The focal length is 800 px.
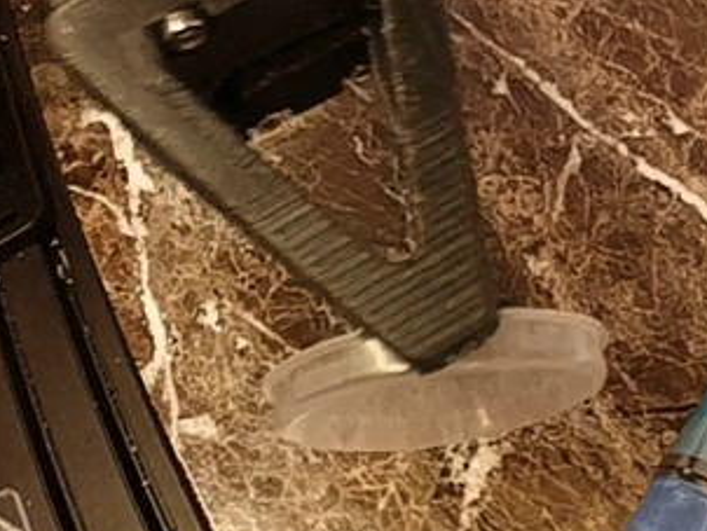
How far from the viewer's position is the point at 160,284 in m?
0.293

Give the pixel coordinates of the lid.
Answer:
(441, 377)

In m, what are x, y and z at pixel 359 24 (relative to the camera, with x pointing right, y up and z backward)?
(0.001, 0.044, -0.141)

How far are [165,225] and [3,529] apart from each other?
12.9 cm

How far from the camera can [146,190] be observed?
31.5 centimetres

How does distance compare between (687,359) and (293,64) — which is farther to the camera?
(687,359)

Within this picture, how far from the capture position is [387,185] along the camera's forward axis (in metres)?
0.295

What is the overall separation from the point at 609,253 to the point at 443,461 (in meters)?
0.091

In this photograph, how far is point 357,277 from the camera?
0.115 meters

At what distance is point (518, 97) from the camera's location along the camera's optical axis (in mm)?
305

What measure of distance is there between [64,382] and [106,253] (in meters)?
0.054

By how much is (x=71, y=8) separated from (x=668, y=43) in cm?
26.3

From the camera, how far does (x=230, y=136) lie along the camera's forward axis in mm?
116

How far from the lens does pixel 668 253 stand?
261 mm

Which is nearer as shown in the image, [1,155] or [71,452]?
[71,452]

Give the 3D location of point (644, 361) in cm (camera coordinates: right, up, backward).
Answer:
(9.3, -3.1, -24.5)

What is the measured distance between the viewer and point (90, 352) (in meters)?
0.293

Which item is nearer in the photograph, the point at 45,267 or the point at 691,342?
the point at 691,342
